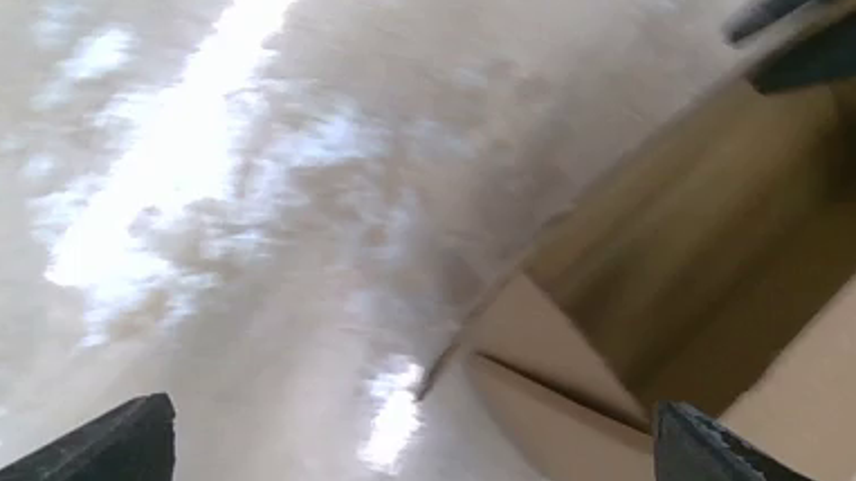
The box @ (x=729, y=264), left or right of the fingertips, and how much? Reply in plain English.
=> Close to 10.2 centimetres to the right.
The box @ (x=729, y=264): how far in front of the fingers, along the direction the hand points? Reply in plain English.
=> That'd be 12.0 centimetres.
